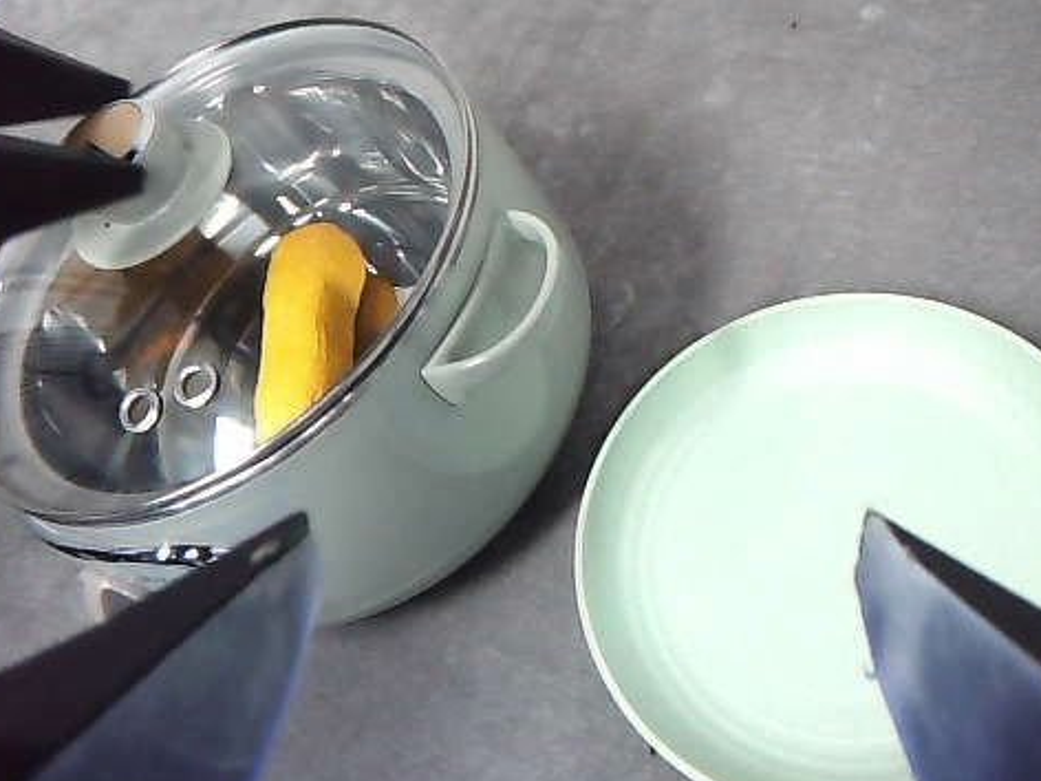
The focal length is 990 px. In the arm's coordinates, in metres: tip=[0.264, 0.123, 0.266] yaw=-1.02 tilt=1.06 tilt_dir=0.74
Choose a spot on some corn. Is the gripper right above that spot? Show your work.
Corn: at (305, 325)
Where the gripper would land: below the picture
Offset right in the picture ≈ -0.182 m
Offset up in the picture ≈ 0.208 m
Picture right, in the arm's axes = (cos(yaw), sin(yaw)) = (cos(-1.02), sin(-1.02)) = (0.523, -0.852)
Picture up, in the arm's axes = (-sin(yaw), cos(yaw)) = (0.852, 0.523)
Move = offset right × picture right + offset up × picture up = -0.182 × (0.523, -0.852) + 0.208 × (0.852, 0.523) = (0.082, 0.264) m
Goal = tip + move = (0.264, 0.123) + (0.082, 0.264) = (0.346, 0.387) m
Length of the move = √(0.082² + 0.264²) = 0.276 m
Lined up (within 0.02 m)? 0.276 ≥ 0.02, so no
